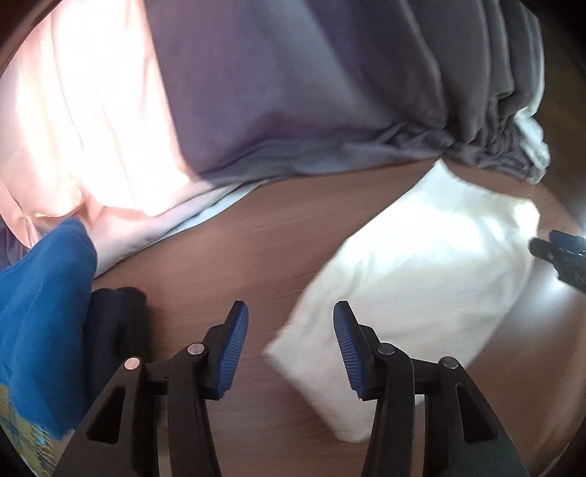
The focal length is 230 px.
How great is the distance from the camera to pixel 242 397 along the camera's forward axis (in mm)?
173

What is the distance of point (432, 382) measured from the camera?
57 millimetres

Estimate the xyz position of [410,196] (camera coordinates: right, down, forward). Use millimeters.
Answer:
(172, -75, 286)

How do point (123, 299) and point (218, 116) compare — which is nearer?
point (123, 299)

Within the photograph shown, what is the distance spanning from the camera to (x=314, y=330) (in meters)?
0.198

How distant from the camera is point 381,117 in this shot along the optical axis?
33.8 centimetres

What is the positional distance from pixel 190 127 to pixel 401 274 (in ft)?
1.124

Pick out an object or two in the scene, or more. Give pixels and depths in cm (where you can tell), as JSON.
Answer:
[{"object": "blue garment", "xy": [40, 312]}, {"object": "white pants", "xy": [410, 279], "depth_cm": 21.0}, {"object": "brown wooden table", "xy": [238, 250], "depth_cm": 29.0}]

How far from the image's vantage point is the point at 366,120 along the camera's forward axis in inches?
12.87

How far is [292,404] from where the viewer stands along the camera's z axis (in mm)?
165

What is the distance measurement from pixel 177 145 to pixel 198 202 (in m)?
0.103

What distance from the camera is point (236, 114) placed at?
258 millimetres

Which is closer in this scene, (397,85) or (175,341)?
(175,341)

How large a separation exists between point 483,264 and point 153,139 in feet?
1.585

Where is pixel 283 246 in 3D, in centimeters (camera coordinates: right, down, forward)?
(-0.9, -0.4, 28.3)

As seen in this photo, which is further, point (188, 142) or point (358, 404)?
point (188, 142)

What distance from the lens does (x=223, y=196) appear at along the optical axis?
358 mm

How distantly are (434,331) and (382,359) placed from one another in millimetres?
140
